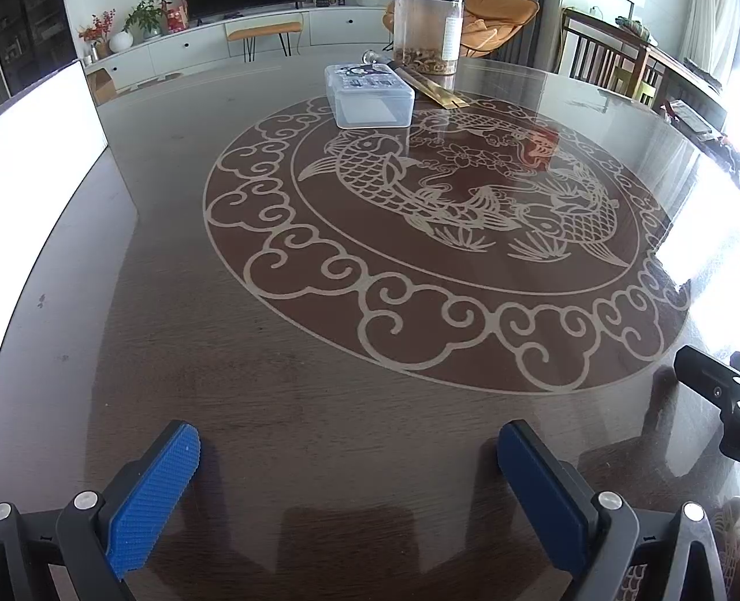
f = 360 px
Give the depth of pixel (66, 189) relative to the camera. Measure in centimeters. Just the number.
19
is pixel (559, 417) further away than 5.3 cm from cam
Yes.
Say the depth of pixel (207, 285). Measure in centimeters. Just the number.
15
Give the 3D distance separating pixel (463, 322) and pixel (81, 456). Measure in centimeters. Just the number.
16
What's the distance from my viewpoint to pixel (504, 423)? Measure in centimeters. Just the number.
12
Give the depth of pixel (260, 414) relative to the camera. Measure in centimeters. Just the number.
11
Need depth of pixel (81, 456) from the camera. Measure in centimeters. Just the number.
9
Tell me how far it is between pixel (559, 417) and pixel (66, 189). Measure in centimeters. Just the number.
34
